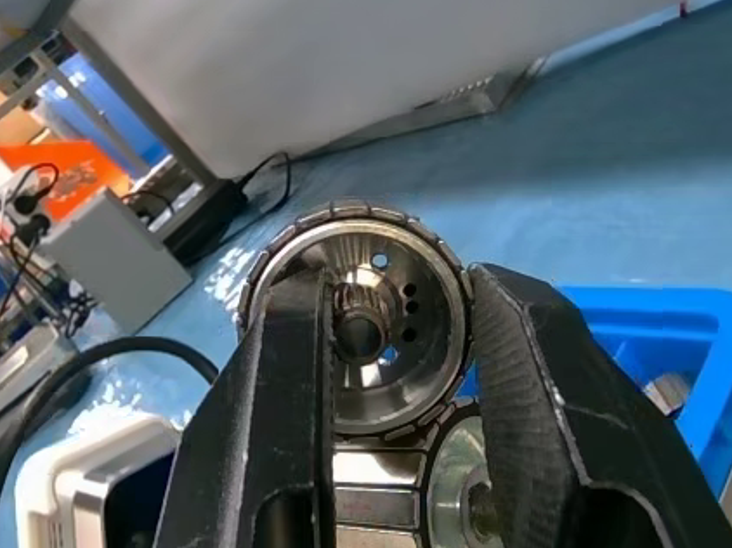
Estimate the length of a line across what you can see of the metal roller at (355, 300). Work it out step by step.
Real size ≈ 3.6 cm
Endpoints: (286, 227), (449, 399)
Size in pixels = √((449 - 286)² + (399 - 227)²) = 237 px
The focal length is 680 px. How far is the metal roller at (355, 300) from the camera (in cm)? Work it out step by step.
Depth = focal length · real size / size in pixels = 680 · 3.6 / 237 = 10.3 cm
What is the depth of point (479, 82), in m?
0.740
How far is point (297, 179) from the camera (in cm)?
99.2
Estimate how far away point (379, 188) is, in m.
0.767
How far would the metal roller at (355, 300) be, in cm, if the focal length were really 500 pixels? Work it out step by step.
Depth = focal length · real size / size in pixels = 500 · 3.6 / 237 = 7.6 cm
